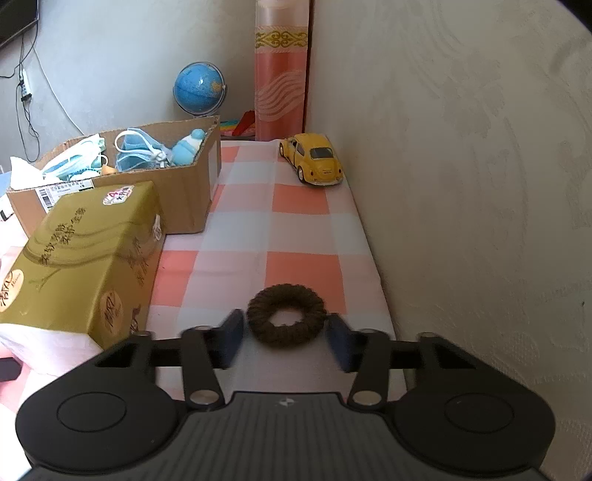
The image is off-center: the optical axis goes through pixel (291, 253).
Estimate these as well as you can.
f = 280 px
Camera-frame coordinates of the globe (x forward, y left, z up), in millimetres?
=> (829, 312, 594)
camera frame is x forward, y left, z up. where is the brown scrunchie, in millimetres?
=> (173, 4, -28)
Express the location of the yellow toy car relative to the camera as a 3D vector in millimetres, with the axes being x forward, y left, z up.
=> (289, -24, 109)
